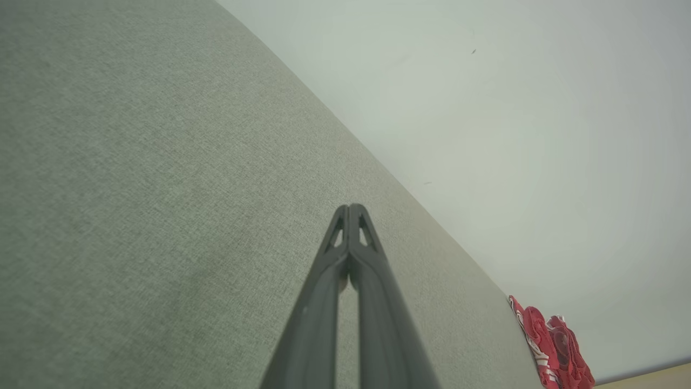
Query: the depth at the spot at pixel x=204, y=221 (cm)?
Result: Roughly 18.0 centimeters.
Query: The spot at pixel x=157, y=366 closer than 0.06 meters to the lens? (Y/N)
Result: N
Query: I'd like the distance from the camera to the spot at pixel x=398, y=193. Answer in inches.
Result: That's 18.2 inches.
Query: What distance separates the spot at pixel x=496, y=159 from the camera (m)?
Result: Approximately 0.622 meters.
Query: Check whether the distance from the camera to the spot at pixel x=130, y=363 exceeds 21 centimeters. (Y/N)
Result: N
